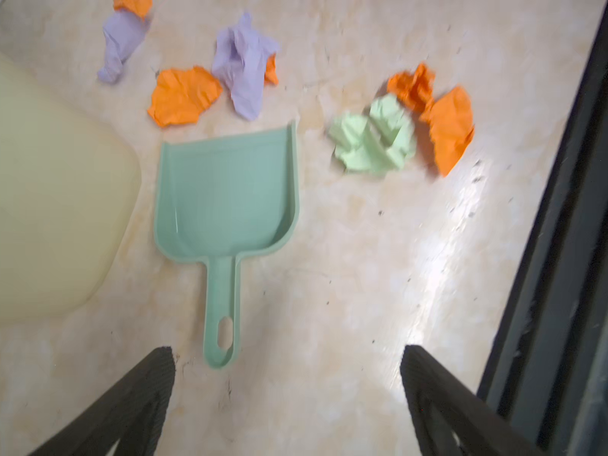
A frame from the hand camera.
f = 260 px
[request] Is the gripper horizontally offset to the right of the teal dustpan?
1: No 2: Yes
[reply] 2
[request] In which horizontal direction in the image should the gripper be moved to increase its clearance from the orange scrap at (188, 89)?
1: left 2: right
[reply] 2
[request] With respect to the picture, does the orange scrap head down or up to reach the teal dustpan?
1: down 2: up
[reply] 1
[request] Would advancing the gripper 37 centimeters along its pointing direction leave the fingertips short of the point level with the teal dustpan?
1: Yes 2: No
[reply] 2
